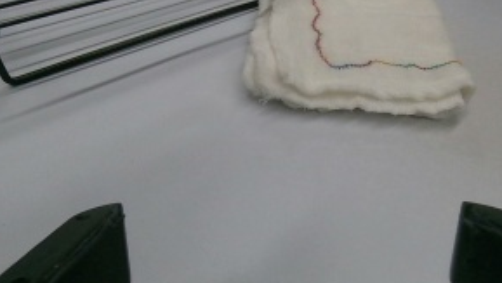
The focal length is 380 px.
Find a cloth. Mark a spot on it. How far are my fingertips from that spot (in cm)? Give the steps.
Where the fingertips would meet: pixel (281, 223), depth ≈ 11.4 cm
Cloth: pixel (356, 51), depth ≈ 23.5 cm
Ahead = object depth - fingertip depth = 23.5 - 11.4 = 12.1 cm
Right of the fingertips ≈ 5.8 cm
Down from the fingertips ≈ -9.9 cm
Straight-line distance = sqrt(ahead^2 + right^2 + down^2) = sqrt(12.1^2 + 5.8^2 + (-9.9)^2) = 16.7 cm
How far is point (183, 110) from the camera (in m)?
0.21
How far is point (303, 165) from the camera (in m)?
0.19
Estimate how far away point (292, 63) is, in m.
0.22
